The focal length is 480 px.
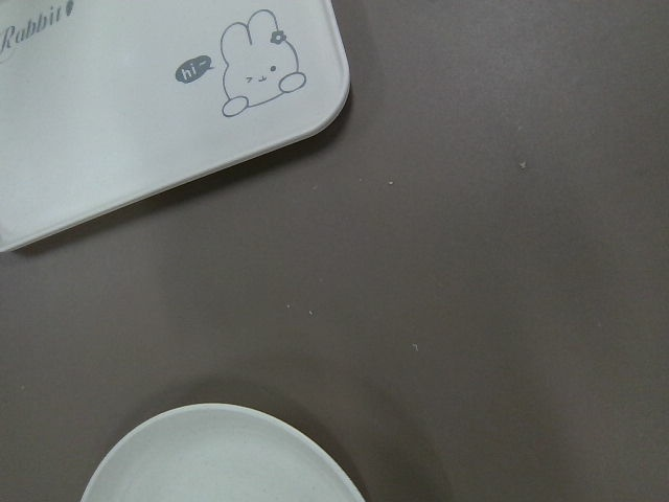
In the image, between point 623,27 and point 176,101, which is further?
point 176,101

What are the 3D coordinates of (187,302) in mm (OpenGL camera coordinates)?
(-95, -34, -311)

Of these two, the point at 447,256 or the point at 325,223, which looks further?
the point at 325,223

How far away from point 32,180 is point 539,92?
0.352 meters

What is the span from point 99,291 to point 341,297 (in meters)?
0.174

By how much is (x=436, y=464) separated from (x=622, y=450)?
0.293ft

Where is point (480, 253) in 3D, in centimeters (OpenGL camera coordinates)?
(7.8, -0.2, -26.0)

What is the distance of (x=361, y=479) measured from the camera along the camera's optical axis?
26.6 centimetres

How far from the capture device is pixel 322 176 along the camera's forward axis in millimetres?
293

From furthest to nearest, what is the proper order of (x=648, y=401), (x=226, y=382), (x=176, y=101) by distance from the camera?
(x=176, y=101), (x=226, y=382), (x=648, y=401)

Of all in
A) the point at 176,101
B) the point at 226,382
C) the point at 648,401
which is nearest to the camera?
the point at 648,401

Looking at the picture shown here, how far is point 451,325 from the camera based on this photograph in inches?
10.26

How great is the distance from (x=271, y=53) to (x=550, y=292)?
22.0 centimetres

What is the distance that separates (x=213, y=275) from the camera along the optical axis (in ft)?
1.009

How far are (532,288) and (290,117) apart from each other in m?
0.172

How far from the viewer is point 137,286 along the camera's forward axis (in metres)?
0.324

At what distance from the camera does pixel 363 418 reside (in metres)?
0.269

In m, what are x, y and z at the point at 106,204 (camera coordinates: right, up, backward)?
(-0.159, 0.031, -0.335)

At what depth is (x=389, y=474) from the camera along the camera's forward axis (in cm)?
26.1

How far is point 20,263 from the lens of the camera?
359 millimetres

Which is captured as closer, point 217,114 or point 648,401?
point 648,401

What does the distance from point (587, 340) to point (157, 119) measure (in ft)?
0.971

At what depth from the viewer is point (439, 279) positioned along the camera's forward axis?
0.265m
